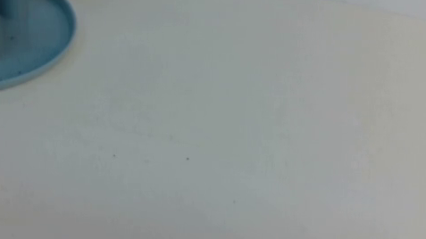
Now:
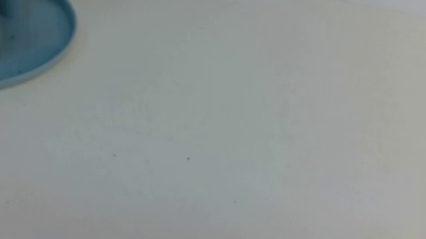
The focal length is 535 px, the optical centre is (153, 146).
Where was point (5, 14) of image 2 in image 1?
[5, 15]
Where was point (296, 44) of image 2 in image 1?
[295, 45]
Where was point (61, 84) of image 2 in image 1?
[60, 84]
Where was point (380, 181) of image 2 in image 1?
[379, 182]
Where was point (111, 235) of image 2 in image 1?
[111, 236]
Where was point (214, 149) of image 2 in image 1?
[214, 149]
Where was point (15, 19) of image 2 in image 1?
[15, 19]
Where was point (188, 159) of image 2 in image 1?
[188, 159]
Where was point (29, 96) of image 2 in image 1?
[29, 97]
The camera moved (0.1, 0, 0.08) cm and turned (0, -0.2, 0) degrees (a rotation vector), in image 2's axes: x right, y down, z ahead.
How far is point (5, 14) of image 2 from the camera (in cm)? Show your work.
In image 1: (5, 15)
Lens distortion: small
Without the rotation = (5, 15) rotated by (0, 0.2, 0) degrees = (7, 15)
Parallax in x = 7 − 5 = 2 px, too small to triangulate
Depth ≈ 41.0 cm
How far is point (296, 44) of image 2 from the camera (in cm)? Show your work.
In image 1: (295, 45)
Lens distortion: small
Without the rotation = (295, 45) rotated by (0, 0.2, 0) degrees = (297, 45)
Parallax in x = 297 − 296 = 1 px, too small to triangulate
Depth ≈ 45.6 cm
